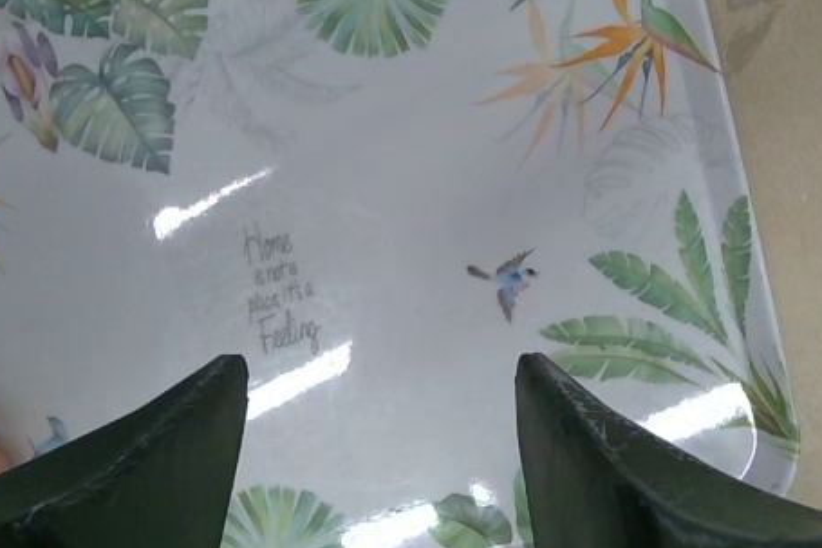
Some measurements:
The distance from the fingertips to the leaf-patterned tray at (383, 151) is 7.4 inches.
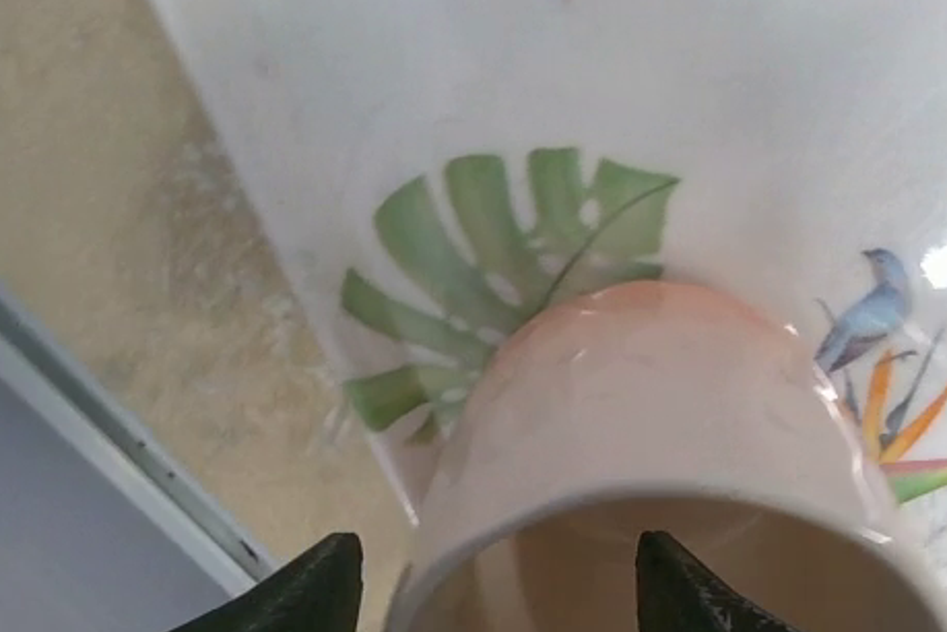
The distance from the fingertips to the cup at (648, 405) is 1.7 inches.
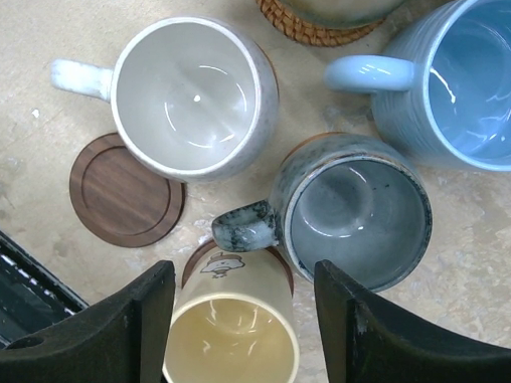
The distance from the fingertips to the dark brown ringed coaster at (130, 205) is 7.2 inches.
